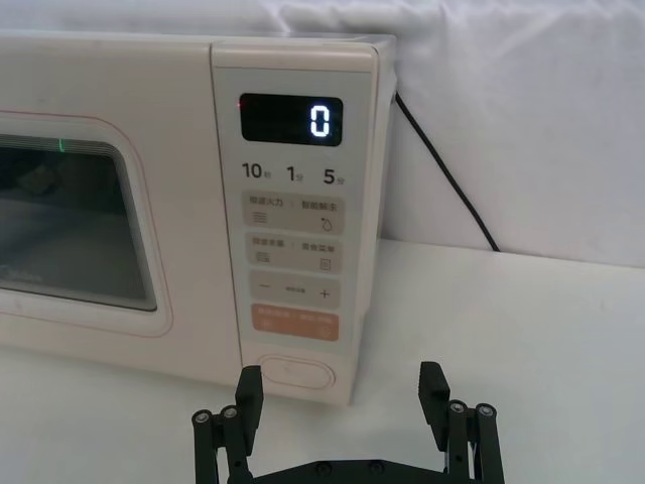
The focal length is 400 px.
Identify the one closer to the camera: the spot at pixel column 391, row 127 or the spot at pixel column 298, row 420.
The spot at pixel column 298, row 420.
At what distance from the camera does the spot at pixel column 612, row 447 appear?
11.4 inches.
Okay, the spot at pixel column 593, row 150 versus the spot at pixel column 230, row 345: which one's closer to the camera?
The spot at pixel column 230, row 345.
Is the spot at pixel column 466, row 323 nearer the camera than the spot at pixel column 270, row 279, or is it the reverse?
The spot at pixel column 270, row 279.
